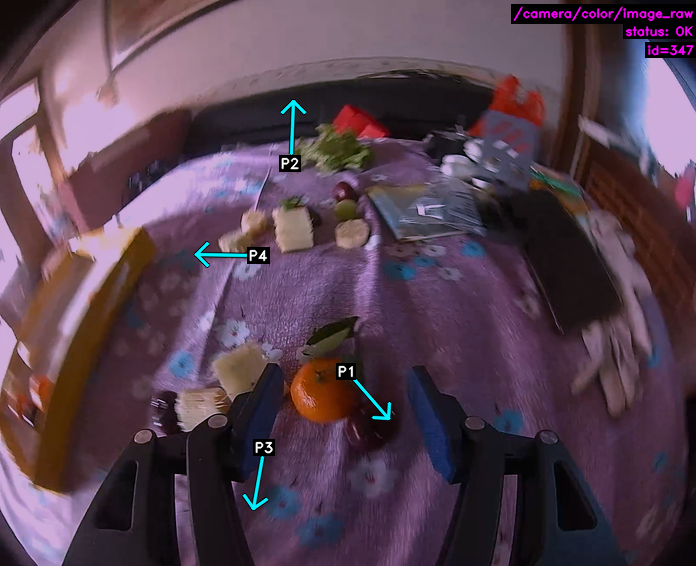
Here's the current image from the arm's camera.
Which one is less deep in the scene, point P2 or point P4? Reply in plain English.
Point P4, by the look of it.
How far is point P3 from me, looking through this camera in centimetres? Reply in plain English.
10.5 cm from the camera.
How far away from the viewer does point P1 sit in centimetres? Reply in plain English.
Depth: 11.9 cm.
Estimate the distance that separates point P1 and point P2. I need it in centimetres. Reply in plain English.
Somewhere around 139.8 cm.
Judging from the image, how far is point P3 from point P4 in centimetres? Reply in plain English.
About 24.0 cm.
